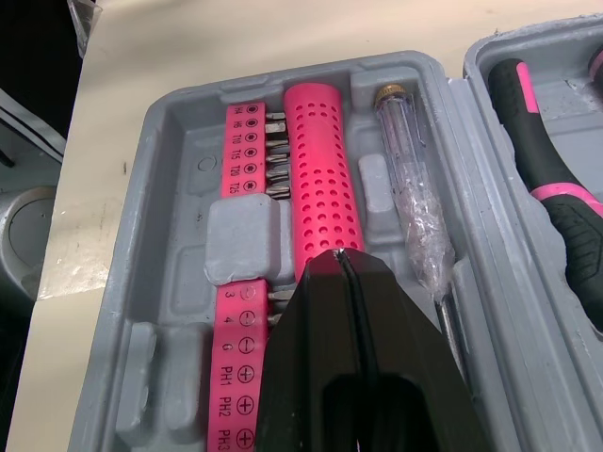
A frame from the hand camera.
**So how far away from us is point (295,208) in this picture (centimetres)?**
12.4 cm.

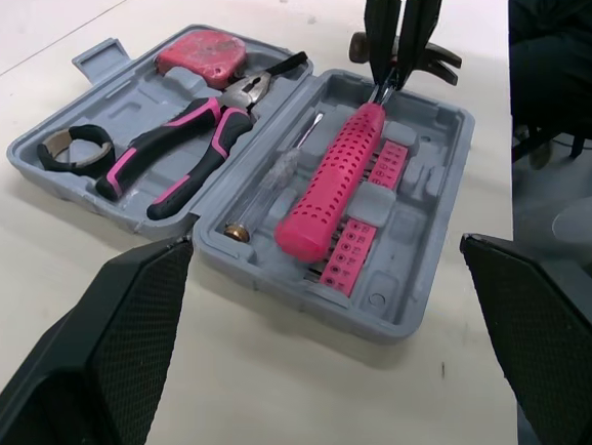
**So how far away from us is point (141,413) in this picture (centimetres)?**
7.3 cm.

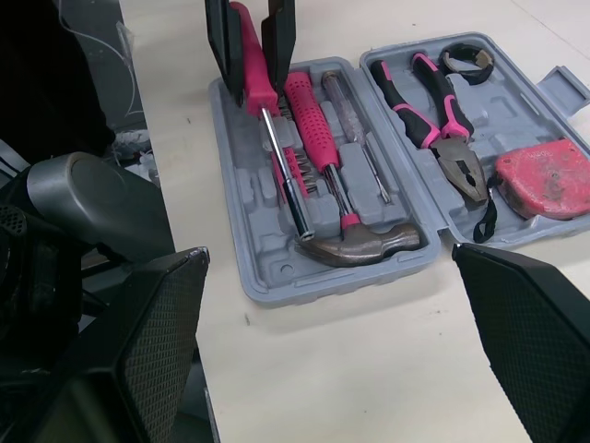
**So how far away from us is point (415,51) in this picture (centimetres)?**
31.7 cm.

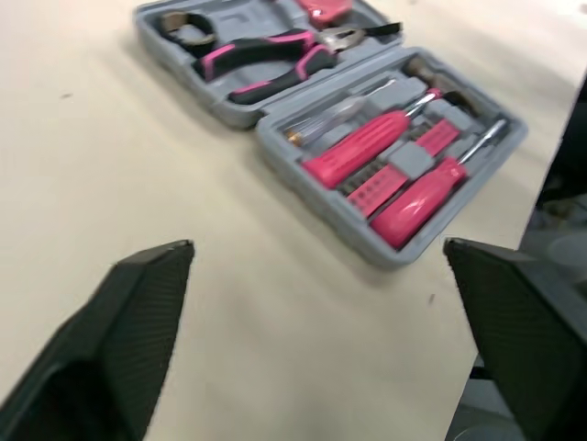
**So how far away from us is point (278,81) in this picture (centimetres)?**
24.4 cm.

